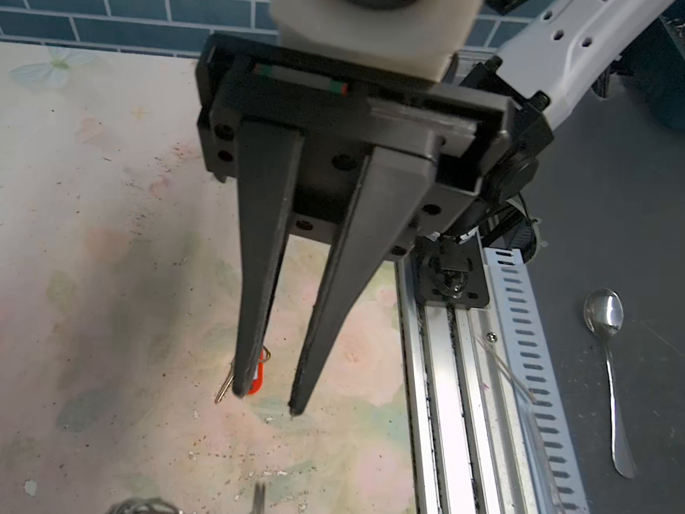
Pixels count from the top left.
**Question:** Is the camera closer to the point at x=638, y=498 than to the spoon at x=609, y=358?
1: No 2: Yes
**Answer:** 2

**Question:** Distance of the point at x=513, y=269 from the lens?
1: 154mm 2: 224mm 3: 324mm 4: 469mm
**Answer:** 4

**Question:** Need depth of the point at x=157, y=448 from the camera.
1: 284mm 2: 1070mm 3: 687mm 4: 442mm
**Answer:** 1

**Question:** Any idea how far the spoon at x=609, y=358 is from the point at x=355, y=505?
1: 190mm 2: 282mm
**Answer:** 2

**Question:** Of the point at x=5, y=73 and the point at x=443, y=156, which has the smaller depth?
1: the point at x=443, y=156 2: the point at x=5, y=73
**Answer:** 1

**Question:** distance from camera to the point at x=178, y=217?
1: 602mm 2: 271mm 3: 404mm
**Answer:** 3

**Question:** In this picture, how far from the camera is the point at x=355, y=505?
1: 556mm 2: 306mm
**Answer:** 2

